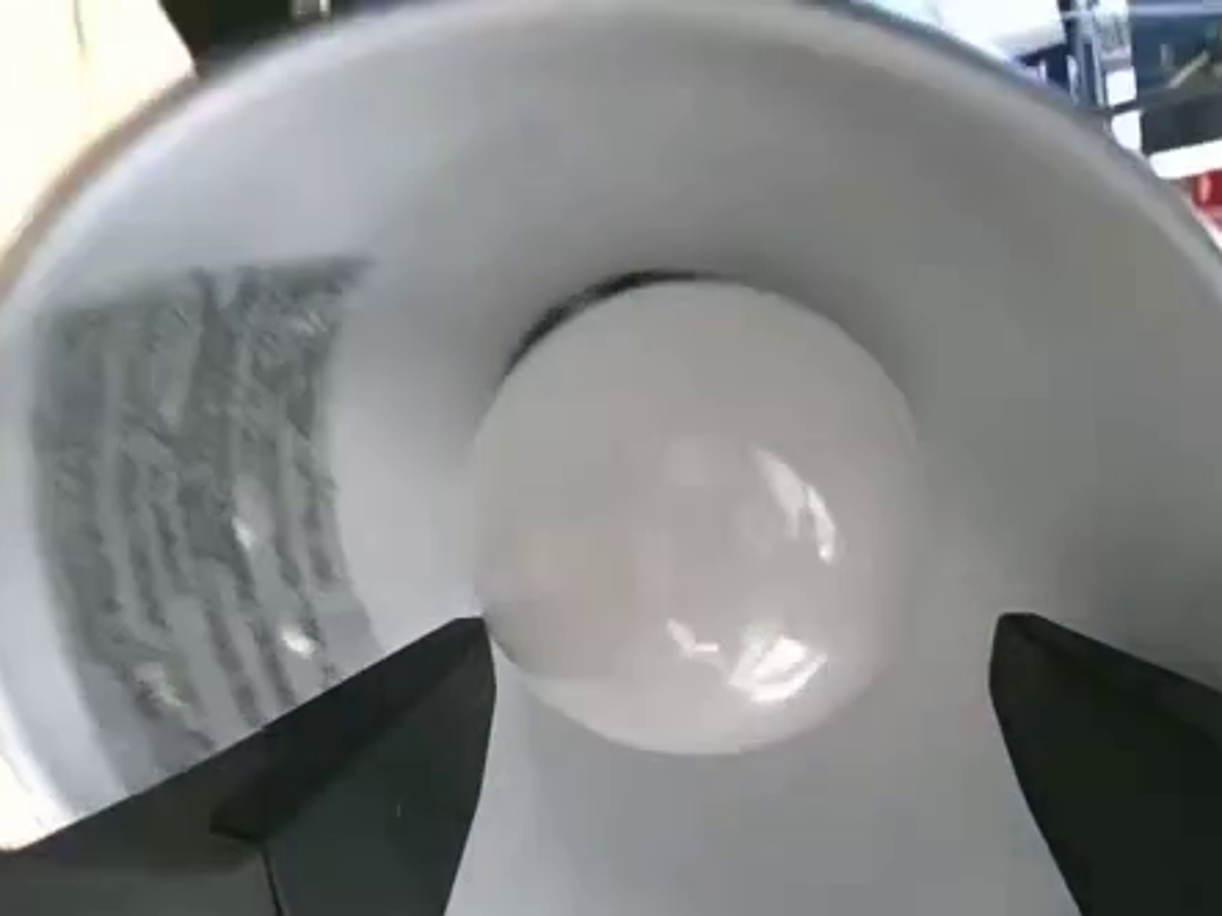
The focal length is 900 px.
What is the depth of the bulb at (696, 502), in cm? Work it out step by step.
Actual size ≈ 6.7 cm
Endpoints: (696, 282), (696, 754)
Apparent size = 754 - 282 = 472 px
Depth = focal length * actual size / apparent size = 900 * 6.7 / 472 = 12.8 cm
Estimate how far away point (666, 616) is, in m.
0.121
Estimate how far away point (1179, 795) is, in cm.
7.4
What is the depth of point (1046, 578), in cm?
12.3
